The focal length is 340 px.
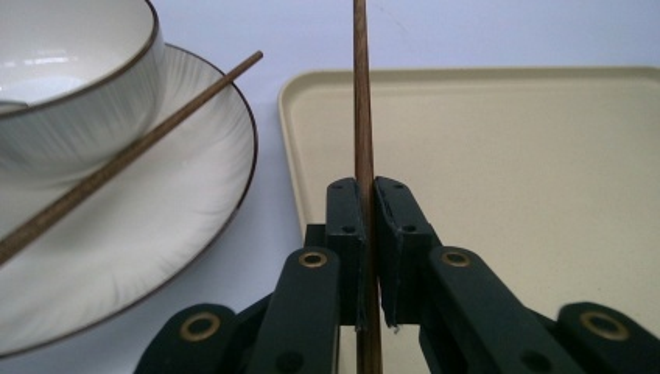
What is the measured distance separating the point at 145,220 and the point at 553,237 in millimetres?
222

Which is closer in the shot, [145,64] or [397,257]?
[397,257]

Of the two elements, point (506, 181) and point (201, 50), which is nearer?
point (506, 181)

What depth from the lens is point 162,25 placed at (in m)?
0.269

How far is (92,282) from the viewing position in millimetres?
142

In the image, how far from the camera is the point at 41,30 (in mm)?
170

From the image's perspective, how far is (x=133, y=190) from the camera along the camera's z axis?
171 mm

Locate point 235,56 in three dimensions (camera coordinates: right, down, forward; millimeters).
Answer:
(-72, -100, 257)

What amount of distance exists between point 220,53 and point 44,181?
0.526ft

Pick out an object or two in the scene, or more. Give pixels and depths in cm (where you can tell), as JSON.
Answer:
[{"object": "beige tray", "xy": [505, 156], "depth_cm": 23.0}, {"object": "dark wooden chopstick", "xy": [361, 109]}, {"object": "white plate", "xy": [156, 234], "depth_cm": 15.9}, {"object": "white bowl", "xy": [70, 86]}]

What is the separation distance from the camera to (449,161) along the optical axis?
220mm

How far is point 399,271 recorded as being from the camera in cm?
7.7

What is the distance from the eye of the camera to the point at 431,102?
25.4cm

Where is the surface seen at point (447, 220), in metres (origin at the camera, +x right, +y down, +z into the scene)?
(0.067, 0.019, 0.192)

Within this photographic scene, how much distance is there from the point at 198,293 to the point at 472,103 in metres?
0.230

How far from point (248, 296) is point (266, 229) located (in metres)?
0.036

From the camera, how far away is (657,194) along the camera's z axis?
0.754 ft
